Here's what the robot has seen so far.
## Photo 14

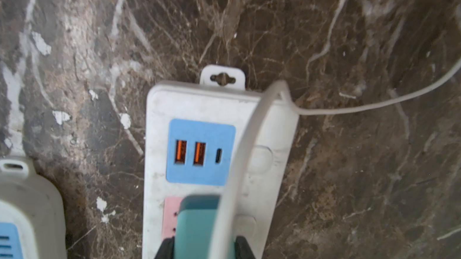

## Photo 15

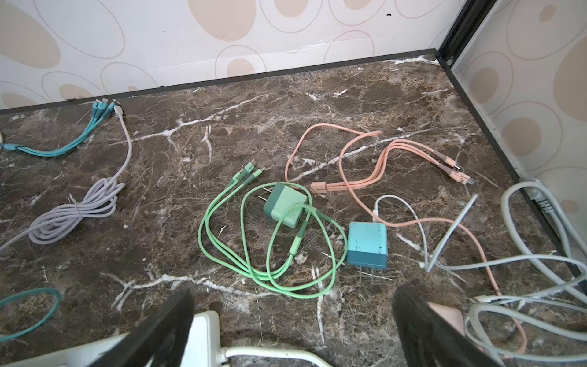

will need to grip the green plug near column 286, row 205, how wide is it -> 1.8 inches
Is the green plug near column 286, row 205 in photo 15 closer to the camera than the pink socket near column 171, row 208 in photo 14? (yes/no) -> No
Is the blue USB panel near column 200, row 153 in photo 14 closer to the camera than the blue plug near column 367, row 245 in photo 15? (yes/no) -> Yes
